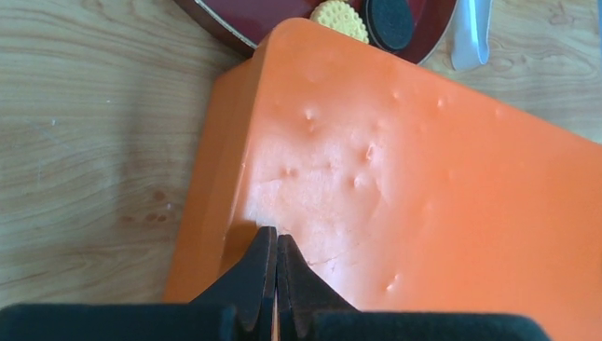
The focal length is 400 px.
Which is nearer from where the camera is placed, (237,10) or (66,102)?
(66,102)

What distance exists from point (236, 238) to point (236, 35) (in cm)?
11.4

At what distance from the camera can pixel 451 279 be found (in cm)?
18.7

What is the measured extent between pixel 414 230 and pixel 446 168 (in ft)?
0.111

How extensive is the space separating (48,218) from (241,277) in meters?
0.114

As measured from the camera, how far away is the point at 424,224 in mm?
181

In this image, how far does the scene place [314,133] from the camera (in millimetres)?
158

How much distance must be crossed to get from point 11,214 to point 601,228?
0.995ft

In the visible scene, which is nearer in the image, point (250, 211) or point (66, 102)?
point (250, 211)

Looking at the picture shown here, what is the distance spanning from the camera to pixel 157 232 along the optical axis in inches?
7.51

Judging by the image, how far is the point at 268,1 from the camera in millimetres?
238

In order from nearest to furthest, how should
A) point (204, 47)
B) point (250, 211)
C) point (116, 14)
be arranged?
1. point (250, 211)
2. point (116, 14)
3. point (204, 47)

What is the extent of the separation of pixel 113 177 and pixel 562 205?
0.763ft

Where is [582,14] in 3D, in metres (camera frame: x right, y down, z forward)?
(0.386, -0.214, 0.582)

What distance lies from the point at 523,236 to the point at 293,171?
0.440 feet

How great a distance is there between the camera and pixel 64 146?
6.62 inches

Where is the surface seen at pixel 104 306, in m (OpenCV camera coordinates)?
(-0.017, 0.012, 0.033)

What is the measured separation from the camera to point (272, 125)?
5.90 inches

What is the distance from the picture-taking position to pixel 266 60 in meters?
0.151

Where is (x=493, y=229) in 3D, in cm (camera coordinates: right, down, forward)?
(9.4, 2.9, 20.0)

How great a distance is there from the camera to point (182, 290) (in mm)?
167

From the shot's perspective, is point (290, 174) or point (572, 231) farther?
point (572, 231)

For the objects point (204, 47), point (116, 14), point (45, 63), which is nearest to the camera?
point (45, 63)
